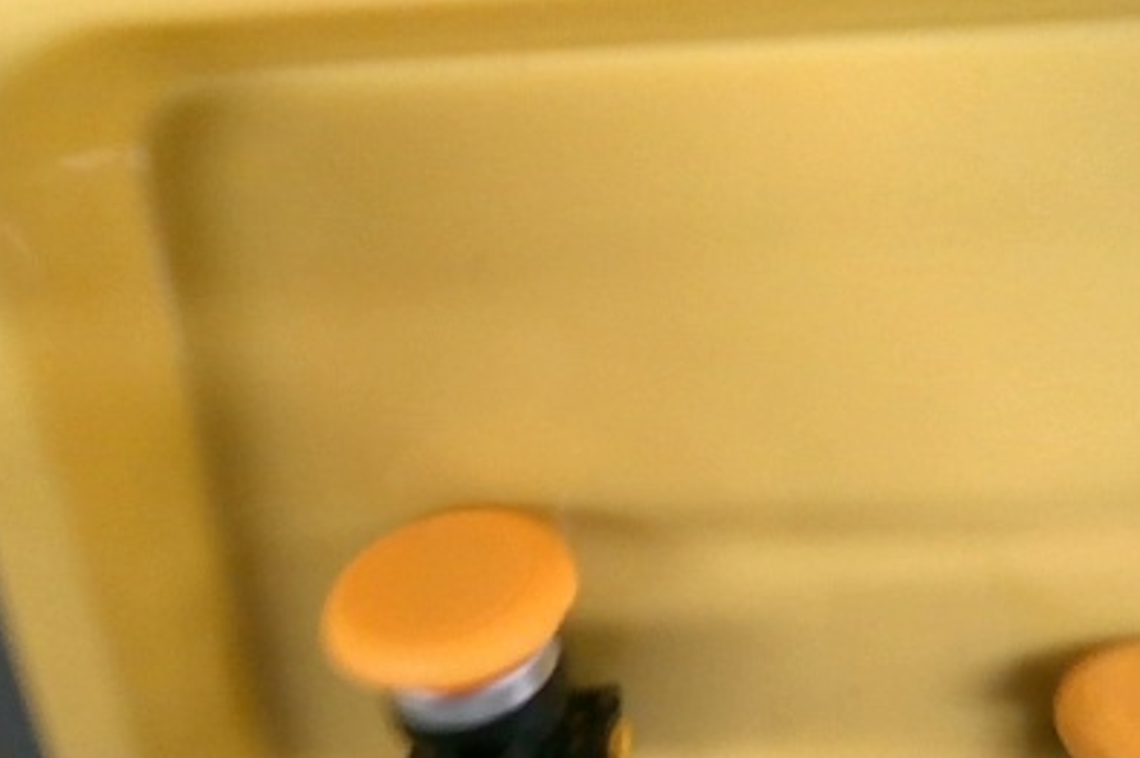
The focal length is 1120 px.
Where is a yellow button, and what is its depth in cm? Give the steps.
Position in the image: (455, 594)
Edges: (328, 601), (571, 601)
Apparent size = 571 - 328 = 243 px
True size ≈ 3.8 cm
Depth = focal length · true size / apparent size = 1120 · 3.8 / 243 = 17.5 cm
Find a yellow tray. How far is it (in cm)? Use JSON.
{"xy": [872, 224], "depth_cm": 16.3}
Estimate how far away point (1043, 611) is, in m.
0.188
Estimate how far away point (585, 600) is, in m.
0.197
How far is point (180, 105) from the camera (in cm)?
15.9
